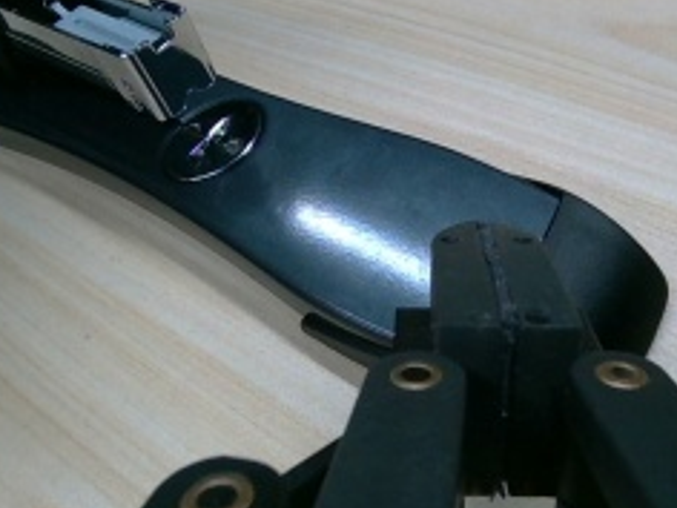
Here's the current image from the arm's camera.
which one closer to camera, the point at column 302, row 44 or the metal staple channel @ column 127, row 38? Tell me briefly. The metal staple channel @ column 127, row 38 is closer.
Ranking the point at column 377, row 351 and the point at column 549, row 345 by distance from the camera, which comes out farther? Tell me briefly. The point at column 377, row 351, I'd say.
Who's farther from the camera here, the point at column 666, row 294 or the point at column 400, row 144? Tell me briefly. The more distant is the point at column 400, row 144.
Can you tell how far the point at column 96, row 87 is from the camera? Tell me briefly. I'd say 17.6 cm.
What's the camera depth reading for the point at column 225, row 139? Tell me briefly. Its depth is about 15.3 cm.
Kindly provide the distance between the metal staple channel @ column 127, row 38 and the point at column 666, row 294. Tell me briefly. Looks like 12.3 cm.
